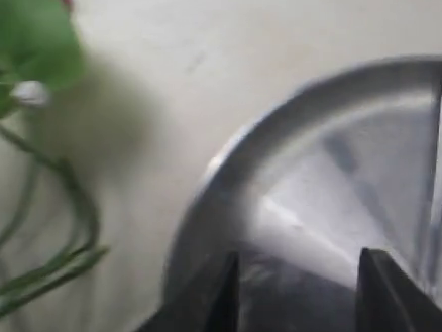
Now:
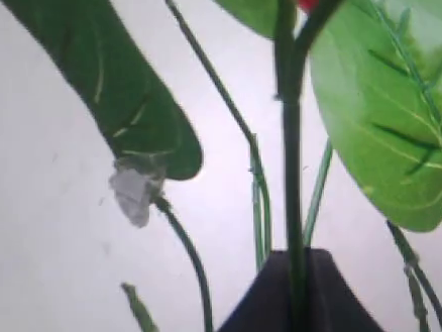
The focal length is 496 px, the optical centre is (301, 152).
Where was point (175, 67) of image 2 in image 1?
out of view
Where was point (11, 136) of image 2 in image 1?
out of view
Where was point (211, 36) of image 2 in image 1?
out of view
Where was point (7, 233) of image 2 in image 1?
out of view
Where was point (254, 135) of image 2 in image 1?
out of view
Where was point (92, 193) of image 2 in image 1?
out of view
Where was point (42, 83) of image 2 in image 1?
out of view
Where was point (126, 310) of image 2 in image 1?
out of view
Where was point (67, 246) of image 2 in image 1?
out of view
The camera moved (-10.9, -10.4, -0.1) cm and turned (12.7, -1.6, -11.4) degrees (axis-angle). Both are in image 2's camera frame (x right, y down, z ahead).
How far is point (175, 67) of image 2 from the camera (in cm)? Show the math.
In image 1: out of view, so can't triangulate
Estimated depth ≈ 37.8 cm
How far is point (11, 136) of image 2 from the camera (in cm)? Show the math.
In image 1: out of view, so can't triangulate
Estimated depth ≈ 35.3 cm
